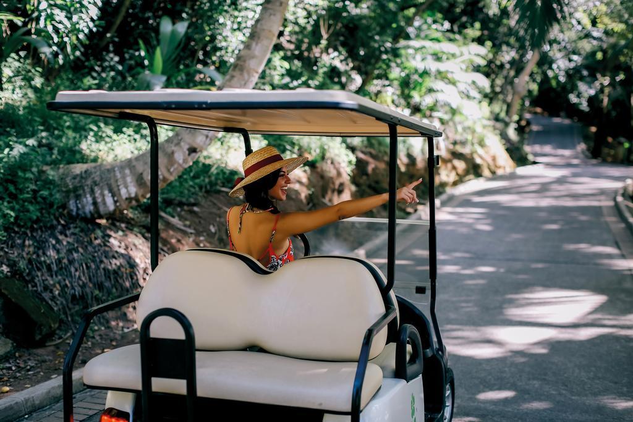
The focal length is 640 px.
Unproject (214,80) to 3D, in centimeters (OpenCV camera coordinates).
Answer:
(-153, -196, 959)

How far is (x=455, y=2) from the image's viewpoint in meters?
18.3

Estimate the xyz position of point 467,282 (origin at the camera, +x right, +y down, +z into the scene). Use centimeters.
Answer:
(186, 88, 787)

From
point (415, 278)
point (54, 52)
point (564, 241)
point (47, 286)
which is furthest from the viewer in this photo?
point (564, 241)

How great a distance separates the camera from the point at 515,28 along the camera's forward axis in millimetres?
8195

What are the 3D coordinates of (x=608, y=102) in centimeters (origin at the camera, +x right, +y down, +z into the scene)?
(1489, -555, 3259)

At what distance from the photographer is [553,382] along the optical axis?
4.75 meters

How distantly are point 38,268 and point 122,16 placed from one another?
5.01 meters

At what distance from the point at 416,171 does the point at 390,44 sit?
10.1ft

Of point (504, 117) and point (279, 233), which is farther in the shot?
point (504, 117)

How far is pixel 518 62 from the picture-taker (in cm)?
2552

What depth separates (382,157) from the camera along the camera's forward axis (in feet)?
45.4

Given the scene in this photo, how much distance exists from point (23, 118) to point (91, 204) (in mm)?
1389

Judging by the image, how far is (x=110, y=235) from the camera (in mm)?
6250

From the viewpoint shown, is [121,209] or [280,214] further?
[121,209]

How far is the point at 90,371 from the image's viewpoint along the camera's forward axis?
2.56 m

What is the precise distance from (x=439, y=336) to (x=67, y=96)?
2.27m

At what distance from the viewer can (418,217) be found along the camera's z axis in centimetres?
1173

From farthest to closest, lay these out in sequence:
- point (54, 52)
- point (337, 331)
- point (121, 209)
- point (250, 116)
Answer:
point (54, 52)
point (121, 209)
point (250, 116)
point (337, 331)

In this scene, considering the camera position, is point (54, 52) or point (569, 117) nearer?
point (54, 52)

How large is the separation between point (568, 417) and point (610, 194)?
12.6 meters

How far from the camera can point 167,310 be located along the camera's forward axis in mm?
2277

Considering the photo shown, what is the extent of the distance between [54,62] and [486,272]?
5.94 meters
